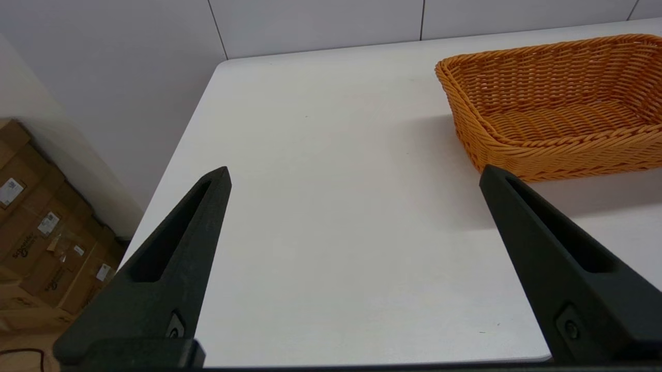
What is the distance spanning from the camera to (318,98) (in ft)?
1.797

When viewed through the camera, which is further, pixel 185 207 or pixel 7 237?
pixel 7 237

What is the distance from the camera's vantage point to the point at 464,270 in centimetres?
31.5

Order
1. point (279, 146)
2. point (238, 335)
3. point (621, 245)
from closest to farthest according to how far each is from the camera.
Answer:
point (238, 335) < point (621, 245) < point (279, 146)

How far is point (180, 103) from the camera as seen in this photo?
698mm

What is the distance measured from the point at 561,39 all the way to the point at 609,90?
228mm

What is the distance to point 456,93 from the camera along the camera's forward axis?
1.257ft

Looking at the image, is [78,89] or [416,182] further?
[78,89]

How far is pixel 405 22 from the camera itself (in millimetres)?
631

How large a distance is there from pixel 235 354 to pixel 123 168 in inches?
28.00

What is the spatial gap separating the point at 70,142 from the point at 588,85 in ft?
3.392

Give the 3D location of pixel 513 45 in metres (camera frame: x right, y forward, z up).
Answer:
(0.342, 0.638, 0.281)

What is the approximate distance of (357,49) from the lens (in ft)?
2.197

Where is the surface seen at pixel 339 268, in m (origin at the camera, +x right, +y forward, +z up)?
(0.003, 0.325, -0.076)

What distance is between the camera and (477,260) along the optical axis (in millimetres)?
322

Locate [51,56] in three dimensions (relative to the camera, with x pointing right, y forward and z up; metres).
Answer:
(-0.524, 0.609, 0.247)

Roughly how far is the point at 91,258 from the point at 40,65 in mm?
575

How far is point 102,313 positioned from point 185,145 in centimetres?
45.9

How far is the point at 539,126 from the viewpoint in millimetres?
447

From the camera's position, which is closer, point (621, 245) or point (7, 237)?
point (621, 245)

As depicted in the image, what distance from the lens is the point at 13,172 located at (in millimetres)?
748

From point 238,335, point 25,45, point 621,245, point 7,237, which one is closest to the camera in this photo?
point 238,335

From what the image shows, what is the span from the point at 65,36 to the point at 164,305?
74.1 cm
